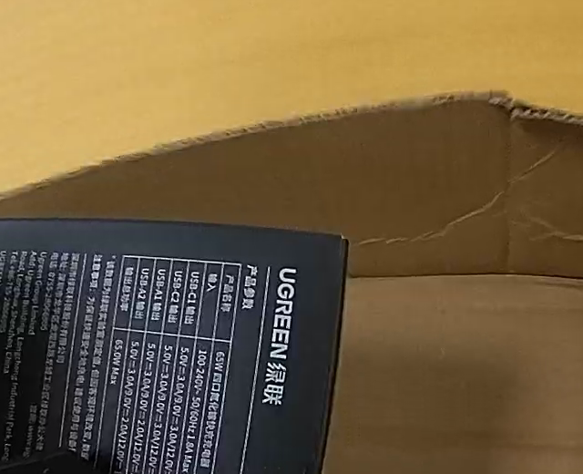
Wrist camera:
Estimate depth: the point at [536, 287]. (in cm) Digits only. 21.2
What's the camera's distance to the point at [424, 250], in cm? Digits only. 21.7
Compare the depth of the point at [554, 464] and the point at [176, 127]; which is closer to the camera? point at [554, 464]
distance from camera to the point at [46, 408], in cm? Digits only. 9.6
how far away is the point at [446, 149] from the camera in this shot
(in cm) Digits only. 18.2
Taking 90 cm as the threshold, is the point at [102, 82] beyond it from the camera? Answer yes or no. No
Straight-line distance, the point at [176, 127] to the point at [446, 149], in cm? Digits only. 19.2
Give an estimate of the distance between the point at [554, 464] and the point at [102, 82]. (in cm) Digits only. 36.1
